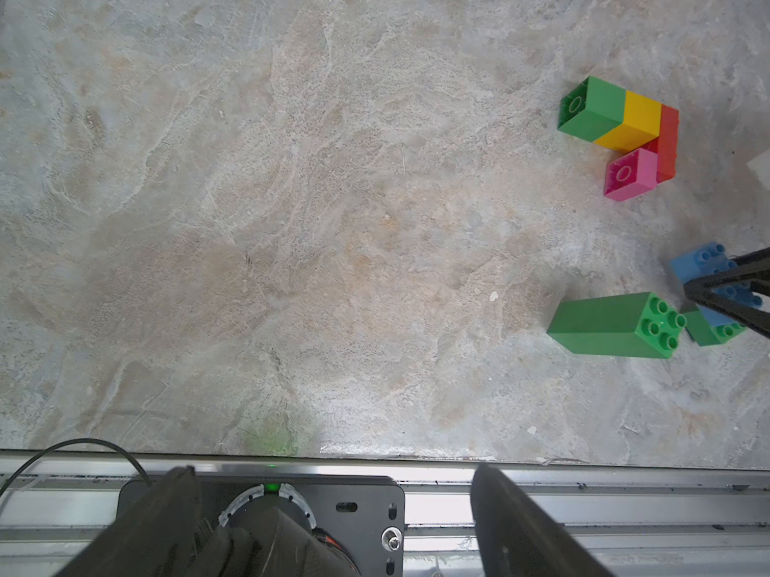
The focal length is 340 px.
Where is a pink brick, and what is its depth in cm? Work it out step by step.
Position in the image: (630, 174)
Opposite edges: (631, 152), (631, 198)
Size in the image = 198 - 152 = 46 px
Physical size ~ 4.0 cm
Distance from the camera = focal length * physical size / size in the image = 340 * 4.0 / 46 = 29.6 cm
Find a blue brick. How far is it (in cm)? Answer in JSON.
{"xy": [704, 261], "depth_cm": 30.4}
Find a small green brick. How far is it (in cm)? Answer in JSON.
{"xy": [708, 336], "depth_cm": 30.6}
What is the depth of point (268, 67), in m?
0.28
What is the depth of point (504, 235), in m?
0.30
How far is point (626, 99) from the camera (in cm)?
30.4
